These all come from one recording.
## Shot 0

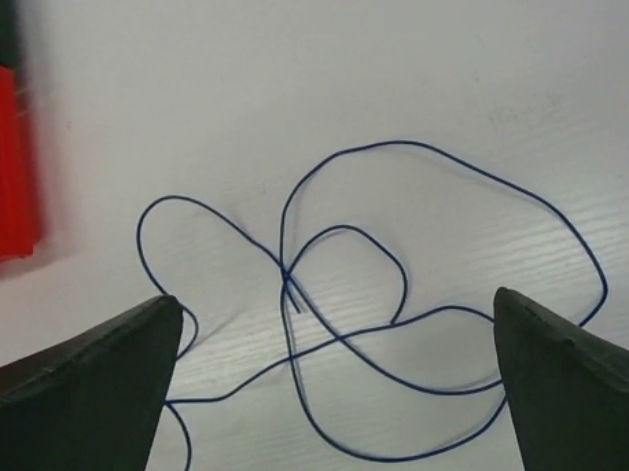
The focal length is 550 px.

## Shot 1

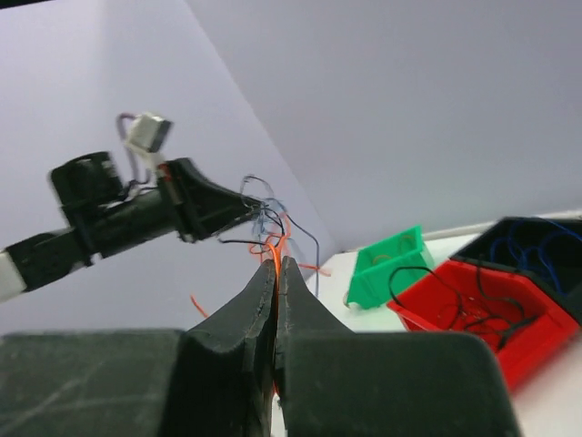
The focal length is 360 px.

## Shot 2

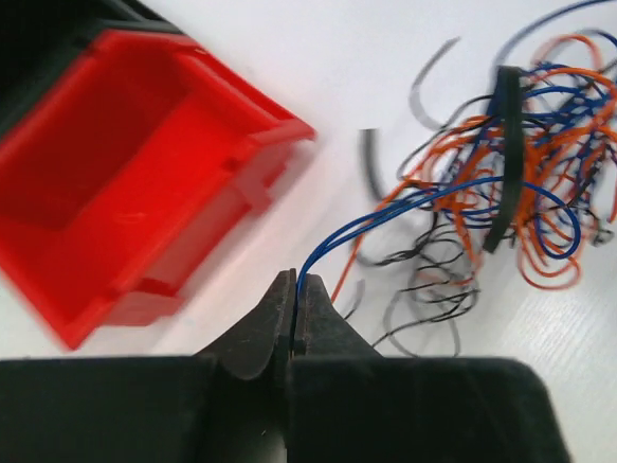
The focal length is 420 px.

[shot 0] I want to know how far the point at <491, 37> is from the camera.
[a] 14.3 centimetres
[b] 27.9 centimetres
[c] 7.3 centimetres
b
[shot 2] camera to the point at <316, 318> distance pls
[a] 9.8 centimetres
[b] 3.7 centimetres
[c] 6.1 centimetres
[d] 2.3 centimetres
a
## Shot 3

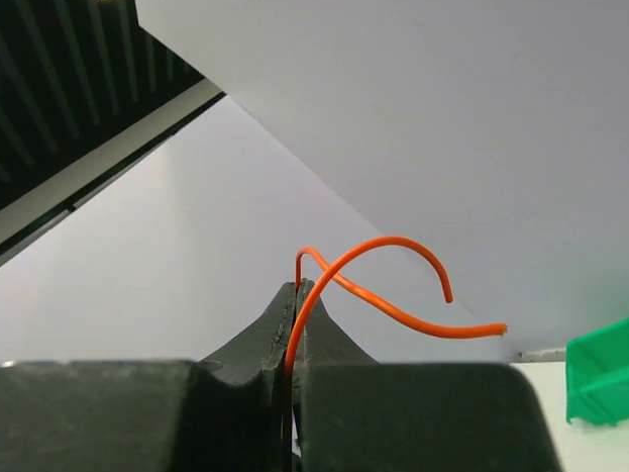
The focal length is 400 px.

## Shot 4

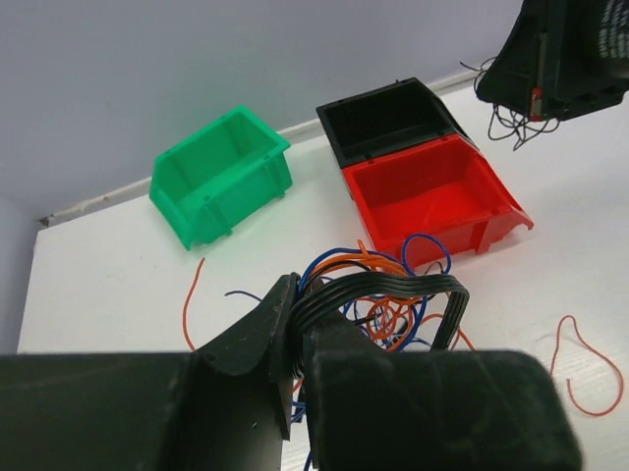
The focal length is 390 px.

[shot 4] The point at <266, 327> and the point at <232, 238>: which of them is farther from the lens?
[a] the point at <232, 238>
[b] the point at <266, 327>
a
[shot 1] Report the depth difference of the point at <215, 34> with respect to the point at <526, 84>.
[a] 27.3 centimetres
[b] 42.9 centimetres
b
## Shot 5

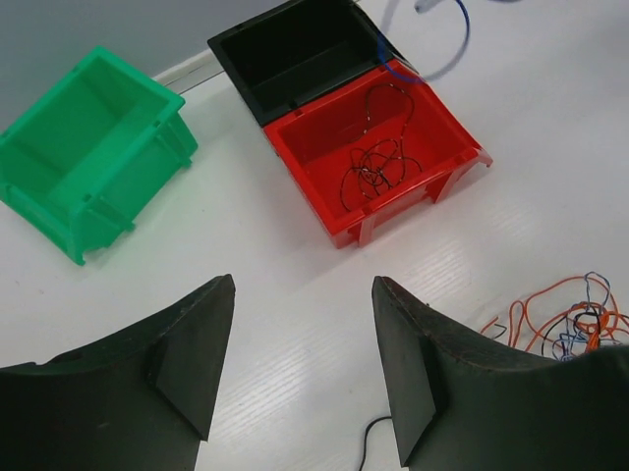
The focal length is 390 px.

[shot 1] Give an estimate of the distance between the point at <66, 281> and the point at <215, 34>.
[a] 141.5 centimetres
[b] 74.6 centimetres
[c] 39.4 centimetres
b
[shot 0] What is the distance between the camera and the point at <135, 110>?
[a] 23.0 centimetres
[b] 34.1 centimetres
b
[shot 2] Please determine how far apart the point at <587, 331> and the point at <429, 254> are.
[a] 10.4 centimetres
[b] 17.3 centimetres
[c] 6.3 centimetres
a
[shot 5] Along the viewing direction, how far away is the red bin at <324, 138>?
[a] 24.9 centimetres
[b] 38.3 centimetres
b
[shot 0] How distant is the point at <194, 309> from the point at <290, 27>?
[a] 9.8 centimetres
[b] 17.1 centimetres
b
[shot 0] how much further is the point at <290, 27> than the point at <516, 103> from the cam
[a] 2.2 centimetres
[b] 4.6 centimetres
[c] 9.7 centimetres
b
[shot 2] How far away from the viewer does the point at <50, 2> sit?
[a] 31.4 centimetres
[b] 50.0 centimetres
a
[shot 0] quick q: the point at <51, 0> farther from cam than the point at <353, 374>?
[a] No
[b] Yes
b
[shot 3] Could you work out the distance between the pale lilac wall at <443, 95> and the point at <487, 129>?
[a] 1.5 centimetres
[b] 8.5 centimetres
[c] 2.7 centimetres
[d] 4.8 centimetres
b
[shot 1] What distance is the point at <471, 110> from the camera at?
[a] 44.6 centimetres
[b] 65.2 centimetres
b
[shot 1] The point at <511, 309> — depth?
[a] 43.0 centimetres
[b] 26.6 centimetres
a
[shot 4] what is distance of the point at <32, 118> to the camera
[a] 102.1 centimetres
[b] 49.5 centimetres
b
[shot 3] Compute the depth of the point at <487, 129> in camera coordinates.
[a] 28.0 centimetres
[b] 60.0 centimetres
b
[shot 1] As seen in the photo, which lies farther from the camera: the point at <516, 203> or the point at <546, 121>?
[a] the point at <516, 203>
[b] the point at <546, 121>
a
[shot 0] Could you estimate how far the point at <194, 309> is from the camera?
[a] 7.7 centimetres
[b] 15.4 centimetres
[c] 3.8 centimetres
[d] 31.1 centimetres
d
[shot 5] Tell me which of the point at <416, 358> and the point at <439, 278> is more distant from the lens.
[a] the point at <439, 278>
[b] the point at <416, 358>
a
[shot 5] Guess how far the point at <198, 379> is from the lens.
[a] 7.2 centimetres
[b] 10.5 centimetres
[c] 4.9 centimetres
b
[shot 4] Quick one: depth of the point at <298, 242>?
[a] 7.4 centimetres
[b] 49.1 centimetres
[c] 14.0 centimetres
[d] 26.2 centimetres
b
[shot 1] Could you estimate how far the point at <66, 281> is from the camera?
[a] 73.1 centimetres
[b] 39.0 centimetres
a
